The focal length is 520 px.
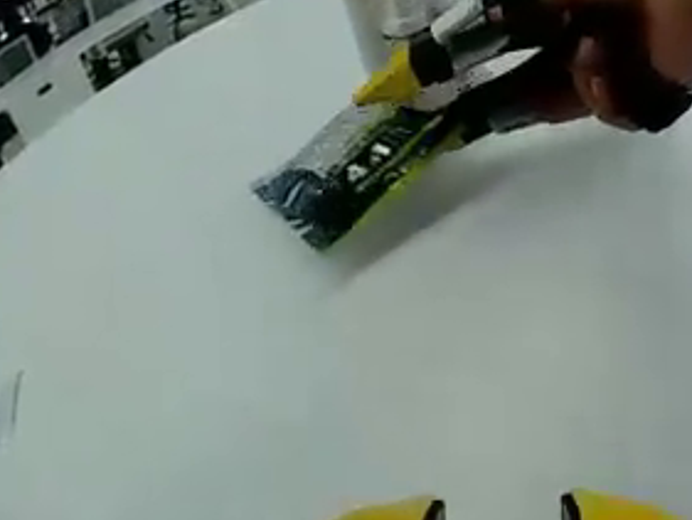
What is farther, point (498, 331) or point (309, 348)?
point (309, 348)

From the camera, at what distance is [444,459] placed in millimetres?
199

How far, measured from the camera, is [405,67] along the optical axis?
0.911 feet

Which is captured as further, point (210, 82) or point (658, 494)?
point (210, 82)

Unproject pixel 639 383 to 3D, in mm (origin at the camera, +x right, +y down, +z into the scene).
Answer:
(120, 53, 188)

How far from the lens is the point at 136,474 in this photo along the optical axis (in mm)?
247

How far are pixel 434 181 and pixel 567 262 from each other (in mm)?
117

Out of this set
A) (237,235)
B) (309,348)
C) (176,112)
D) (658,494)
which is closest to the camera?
(658,494)

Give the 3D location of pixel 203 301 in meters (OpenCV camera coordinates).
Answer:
(-0.094, 0.026, 0.329)

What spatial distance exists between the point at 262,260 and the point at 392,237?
0.089 m

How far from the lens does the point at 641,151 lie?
0.293 metres

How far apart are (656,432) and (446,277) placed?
0.442ft

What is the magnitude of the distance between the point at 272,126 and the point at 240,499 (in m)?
0.357

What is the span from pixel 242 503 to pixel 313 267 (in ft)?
0.482

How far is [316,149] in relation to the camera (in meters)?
0.404

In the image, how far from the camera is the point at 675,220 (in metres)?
0.243

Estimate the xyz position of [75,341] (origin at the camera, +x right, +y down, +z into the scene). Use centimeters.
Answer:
(-20.9, 5.8, 35.3)

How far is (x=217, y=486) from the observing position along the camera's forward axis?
0.226 m

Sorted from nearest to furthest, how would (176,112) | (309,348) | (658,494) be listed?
(658,494) < (309,348) < (176,112)

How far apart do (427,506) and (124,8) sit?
343.7 centimetres

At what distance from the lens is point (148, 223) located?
43.5 centimetres

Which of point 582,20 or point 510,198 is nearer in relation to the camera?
point 582,20

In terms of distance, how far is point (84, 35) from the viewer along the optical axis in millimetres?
2552
